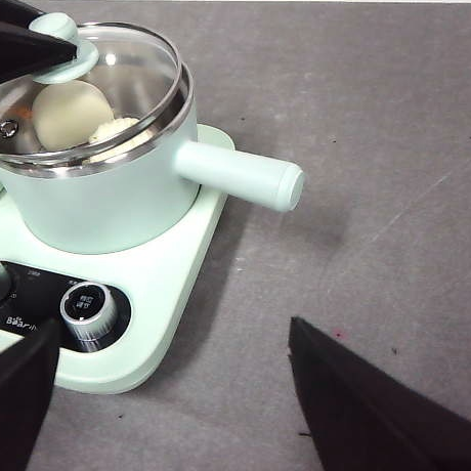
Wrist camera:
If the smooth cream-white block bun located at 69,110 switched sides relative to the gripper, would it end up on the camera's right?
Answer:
yes
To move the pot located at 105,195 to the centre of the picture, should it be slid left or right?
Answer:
right
